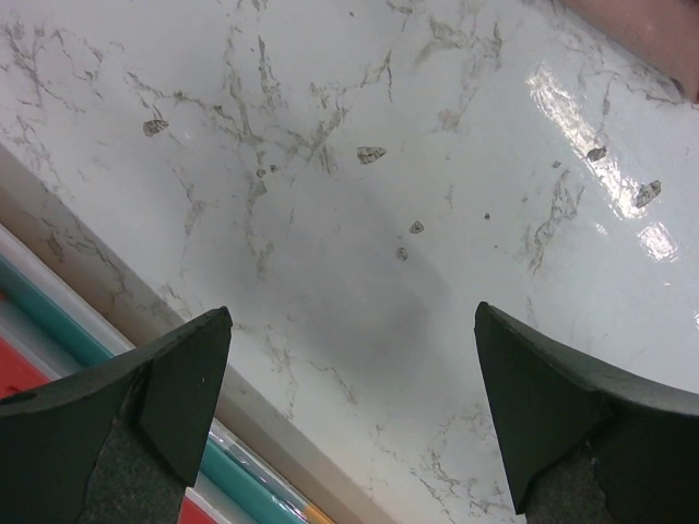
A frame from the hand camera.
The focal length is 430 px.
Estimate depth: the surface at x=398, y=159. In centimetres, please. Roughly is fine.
around 16 cm
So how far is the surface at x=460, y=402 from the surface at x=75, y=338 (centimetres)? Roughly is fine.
around 16 cm
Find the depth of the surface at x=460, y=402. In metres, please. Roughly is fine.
around 0.19 m
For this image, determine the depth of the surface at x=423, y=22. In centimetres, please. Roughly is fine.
around 15 cm
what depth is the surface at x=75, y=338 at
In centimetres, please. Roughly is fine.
around 16 cm
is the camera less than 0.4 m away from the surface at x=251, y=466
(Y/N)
Y
